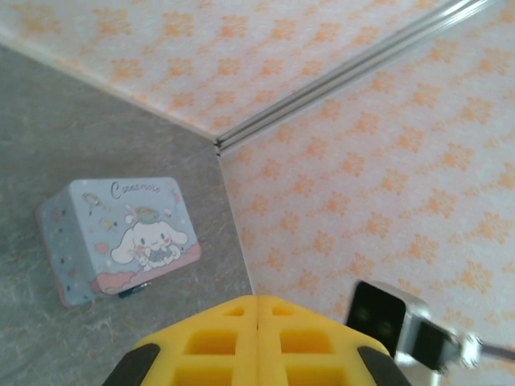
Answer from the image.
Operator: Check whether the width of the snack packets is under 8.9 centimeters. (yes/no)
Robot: Not in this picture.
